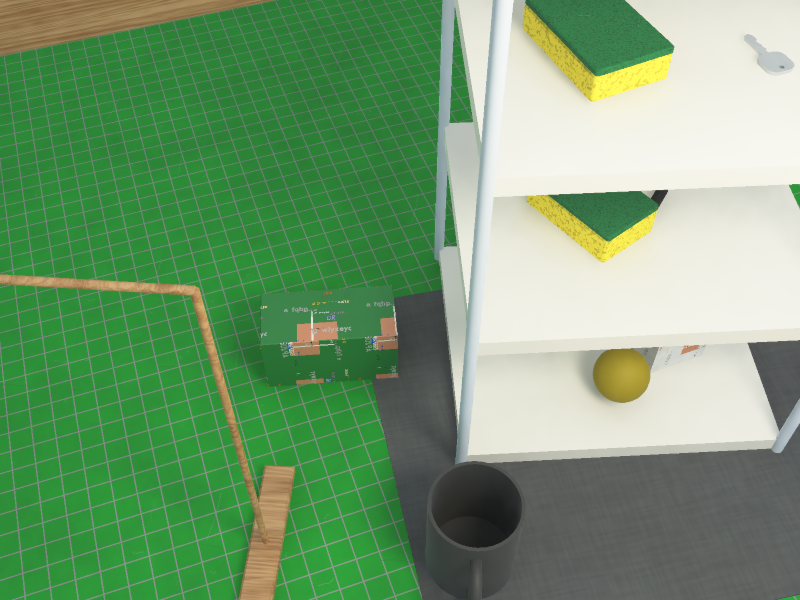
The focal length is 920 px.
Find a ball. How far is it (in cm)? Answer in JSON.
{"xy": [621, 375], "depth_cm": 90.2}
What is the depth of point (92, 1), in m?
2.966
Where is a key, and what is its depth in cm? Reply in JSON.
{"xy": [770, 59], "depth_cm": 68.9}
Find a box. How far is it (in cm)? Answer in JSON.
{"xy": [329, 335], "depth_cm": 92.6}
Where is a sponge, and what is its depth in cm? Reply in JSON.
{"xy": [599, 44], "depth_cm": 65.9}
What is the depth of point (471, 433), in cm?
92.1
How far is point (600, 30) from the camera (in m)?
0.669
